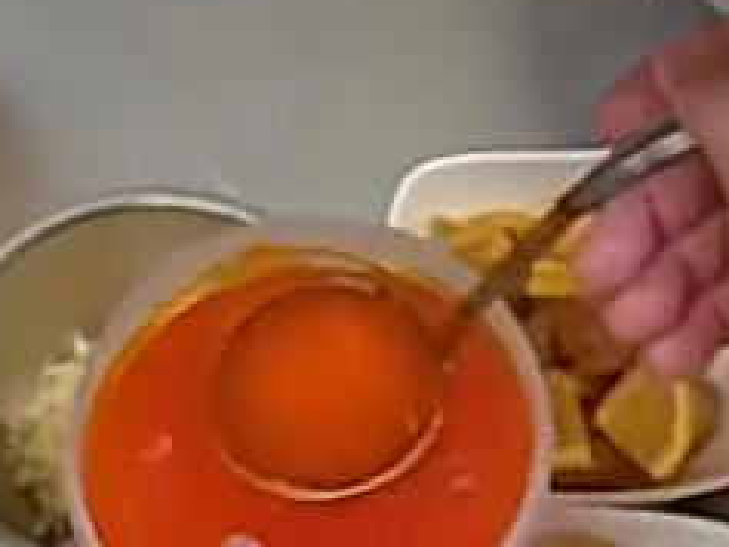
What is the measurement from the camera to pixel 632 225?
466 mm

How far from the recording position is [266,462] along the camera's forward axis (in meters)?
0.510

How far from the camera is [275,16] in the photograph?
0.890 meters

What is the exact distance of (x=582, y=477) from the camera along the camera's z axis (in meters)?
0.703

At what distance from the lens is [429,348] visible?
20.41 inches

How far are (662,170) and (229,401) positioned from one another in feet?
0.425

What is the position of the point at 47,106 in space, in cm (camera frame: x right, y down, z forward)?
(-14.1, -7.4, 87.0)

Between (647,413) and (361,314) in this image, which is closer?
(361,314)

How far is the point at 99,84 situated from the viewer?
0.876m

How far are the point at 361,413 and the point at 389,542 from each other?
38 millimetres

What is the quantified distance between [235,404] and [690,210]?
13.0 centimetres

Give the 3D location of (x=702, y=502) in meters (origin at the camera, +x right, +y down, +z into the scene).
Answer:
(0.118, 0.080, 0.689)

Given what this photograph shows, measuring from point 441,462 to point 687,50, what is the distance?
0.136 meters

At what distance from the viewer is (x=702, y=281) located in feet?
1.555

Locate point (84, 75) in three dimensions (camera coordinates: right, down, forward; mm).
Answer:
(-125, -89, 877)

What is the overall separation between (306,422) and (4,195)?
371 millimetres

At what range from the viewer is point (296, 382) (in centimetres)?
51.5

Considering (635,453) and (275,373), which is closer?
(275,373)

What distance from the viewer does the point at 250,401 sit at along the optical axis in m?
0.514

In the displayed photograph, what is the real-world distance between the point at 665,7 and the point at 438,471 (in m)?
0.405
